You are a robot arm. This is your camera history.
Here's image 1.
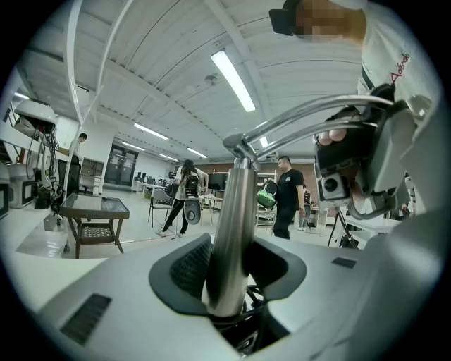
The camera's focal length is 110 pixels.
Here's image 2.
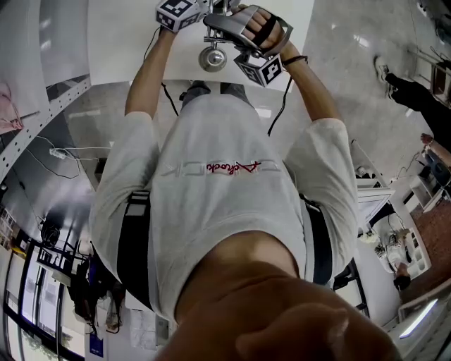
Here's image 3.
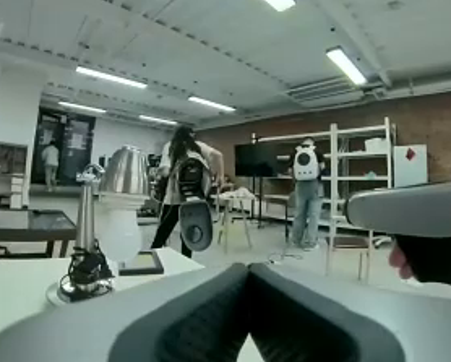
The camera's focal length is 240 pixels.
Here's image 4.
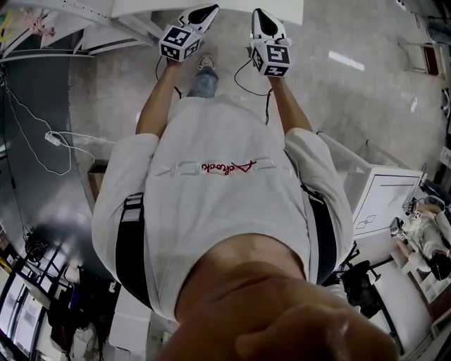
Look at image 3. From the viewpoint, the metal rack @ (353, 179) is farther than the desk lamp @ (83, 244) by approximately 379 centimeters.
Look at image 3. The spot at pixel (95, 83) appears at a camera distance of 466 centimeters.
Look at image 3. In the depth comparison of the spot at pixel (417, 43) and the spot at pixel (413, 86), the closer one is the spot at pixel (417, 43).
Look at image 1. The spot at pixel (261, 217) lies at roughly 402 centimeters from the camera.
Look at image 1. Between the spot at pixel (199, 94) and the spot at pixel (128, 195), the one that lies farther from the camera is the spot at pixel (128, 195).
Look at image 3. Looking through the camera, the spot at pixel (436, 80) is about 311 centimeters away.
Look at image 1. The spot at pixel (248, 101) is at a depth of 156 centimeters.
